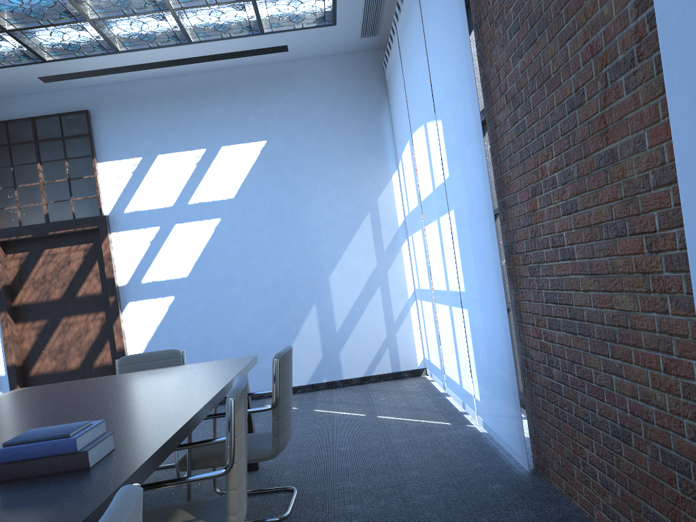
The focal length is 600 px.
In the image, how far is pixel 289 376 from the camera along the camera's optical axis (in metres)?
3.51

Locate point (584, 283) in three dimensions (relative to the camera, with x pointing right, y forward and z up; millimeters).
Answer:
(989, 2515, 5)

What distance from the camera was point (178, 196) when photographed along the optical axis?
7.24m

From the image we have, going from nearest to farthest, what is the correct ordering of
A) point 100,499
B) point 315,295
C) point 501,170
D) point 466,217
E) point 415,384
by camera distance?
point 100,499 → point 501,170 → point 466,217 → point 415,384 → point 315,295

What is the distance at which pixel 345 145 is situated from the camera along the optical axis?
728 centimetres

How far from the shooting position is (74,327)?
727cm

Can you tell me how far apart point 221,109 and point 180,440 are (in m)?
5.78

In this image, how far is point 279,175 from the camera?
7264mm

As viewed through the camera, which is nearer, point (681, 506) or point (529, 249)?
point (681, 506)

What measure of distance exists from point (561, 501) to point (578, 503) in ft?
0.45

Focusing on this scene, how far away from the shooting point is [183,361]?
480cm

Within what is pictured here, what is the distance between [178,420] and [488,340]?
7.43 feet

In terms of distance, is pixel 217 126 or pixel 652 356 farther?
pixel 217 126

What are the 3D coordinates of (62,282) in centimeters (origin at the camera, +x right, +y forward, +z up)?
(-345, 726, 3)

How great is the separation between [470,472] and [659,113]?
2.52m

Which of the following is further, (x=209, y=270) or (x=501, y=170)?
(x=209, y=270)

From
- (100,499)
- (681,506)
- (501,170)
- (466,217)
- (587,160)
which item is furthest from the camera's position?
(466,217)

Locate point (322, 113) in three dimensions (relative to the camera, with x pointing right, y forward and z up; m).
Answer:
(-0.31, 7.28, 2.07)

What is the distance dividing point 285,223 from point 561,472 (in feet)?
15.9

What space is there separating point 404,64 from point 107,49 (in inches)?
123

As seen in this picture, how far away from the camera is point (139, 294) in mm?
7227

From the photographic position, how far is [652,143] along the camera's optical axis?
1866mm

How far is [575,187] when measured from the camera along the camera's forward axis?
97.5 inches
